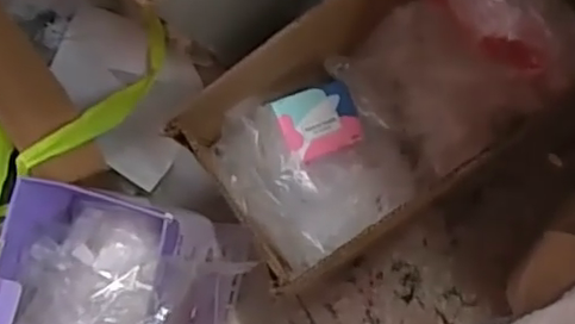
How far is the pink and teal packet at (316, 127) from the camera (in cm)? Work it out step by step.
Edges: (281, 135), (356, 106)
True span ≈ 10.5 cm
Span in the image = √((356 - 281)² + (135 - 106)²) = 80 px
Focal length ≈ 680 px
Depth = focal length · true span / span in the image = 680 · 10.5 / 80 = 89.2 cm
